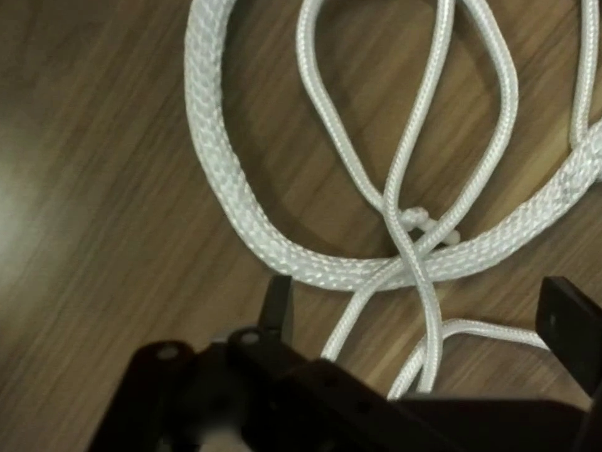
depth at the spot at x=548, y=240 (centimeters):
20.4
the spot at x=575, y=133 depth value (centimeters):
18.8
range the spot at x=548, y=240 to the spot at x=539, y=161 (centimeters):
3.7
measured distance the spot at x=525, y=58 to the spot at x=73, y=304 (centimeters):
21.7
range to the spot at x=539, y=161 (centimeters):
19.5
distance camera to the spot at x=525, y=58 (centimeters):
18.5
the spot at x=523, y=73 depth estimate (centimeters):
18.6
